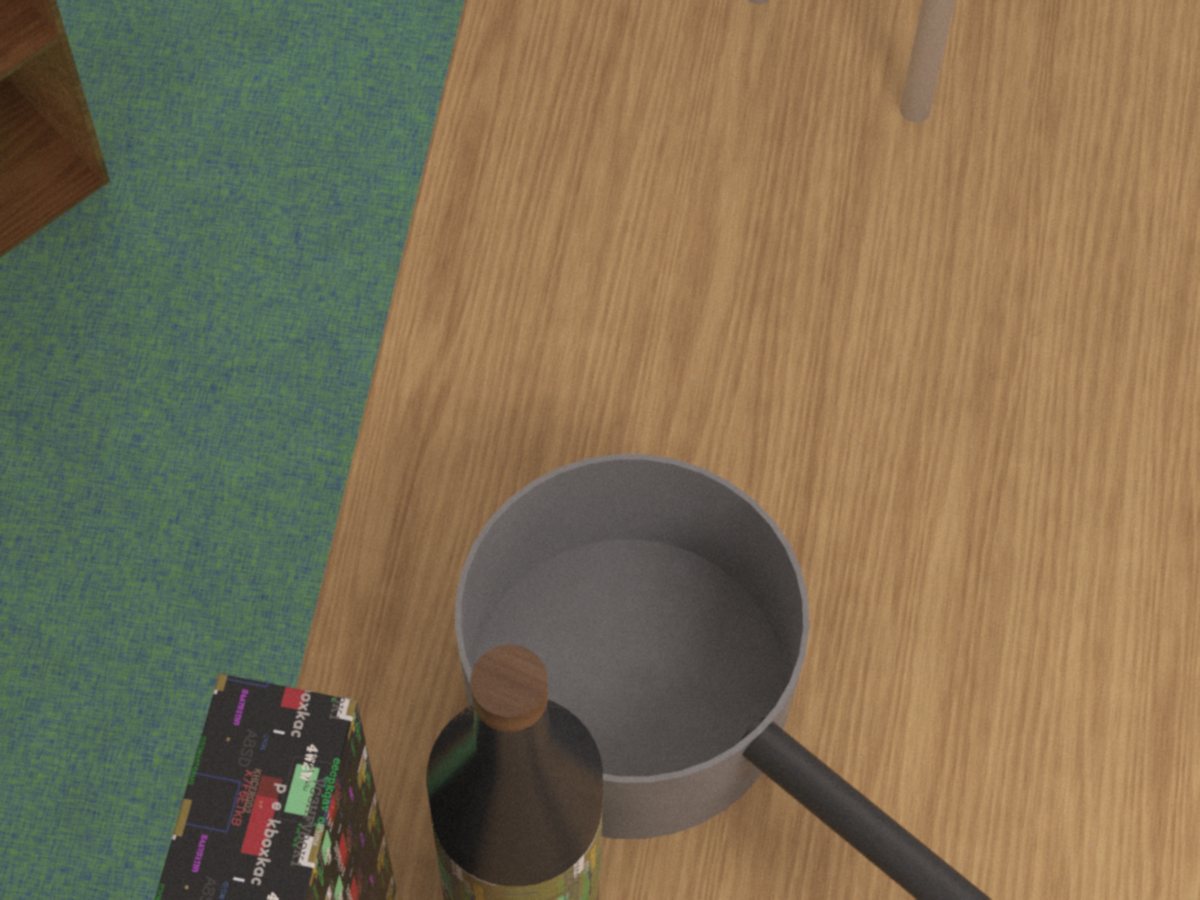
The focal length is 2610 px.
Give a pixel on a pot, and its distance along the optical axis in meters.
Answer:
(670,648), 1.339 meters

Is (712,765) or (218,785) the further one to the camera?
(712,765)

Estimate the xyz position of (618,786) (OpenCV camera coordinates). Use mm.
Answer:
(9, 157, 1218)

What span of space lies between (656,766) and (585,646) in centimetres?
7.4

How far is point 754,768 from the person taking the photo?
1.28 metres

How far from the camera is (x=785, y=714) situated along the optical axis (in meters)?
1.27

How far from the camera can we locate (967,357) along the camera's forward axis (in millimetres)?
1420

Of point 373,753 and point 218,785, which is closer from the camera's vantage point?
point 218,785

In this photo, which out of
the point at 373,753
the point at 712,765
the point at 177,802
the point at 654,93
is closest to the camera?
the point at 712,765

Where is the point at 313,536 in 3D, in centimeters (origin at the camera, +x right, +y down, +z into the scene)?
(-26.0, 7.8, 236.6)

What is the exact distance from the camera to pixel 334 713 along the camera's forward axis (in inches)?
41.11

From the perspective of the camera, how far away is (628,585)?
4.443 ft

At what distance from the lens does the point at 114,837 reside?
224.1 centimetres

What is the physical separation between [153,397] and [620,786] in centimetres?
129.7

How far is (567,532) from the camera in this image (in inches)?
52.90

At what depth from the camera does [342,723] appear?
104.2cm

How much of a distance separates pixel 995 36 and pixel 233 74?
1231 mm

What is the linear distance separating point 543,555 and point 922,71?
0.35 metres
